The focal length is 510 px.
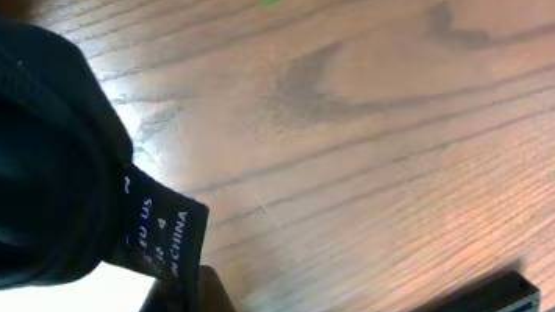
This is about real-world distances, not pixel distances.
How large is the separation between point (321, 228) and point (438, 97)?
9.1 centimetres

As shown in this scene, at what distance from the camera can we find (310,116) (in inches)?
9.74

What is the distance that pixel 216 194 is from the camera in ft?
0.81

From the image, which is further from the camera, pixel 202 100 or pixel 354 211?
pixel 354 211

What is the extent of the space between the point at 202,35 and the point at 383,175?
13.1cm

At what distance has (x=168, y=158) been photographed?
0.23 meters

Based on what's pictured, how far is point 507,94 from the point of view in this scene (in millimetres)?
294

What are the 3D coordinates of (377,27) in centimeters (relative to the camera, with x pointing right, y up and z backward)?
(4.5, 5.9, -24.0)

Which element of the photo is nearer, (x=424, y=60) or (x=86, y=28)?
(x=86, y=28)

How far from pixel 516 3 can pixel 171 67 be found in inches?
6.92

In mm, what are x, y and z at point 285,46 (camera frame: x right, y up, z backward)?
(3, 49, -224)

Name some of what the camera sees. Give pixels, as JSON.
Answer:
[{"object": "small size label", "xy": [163, 233]}]

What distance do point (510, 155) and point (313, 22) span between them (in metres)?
0.16

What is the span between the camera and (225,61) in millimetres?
216

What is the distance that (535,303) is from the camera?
1.208ft

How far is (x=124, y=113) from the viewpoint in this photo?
20.7 cm

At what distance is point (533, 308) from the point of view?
0.37 metres

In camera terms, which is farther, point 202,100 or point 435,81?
point 435,81
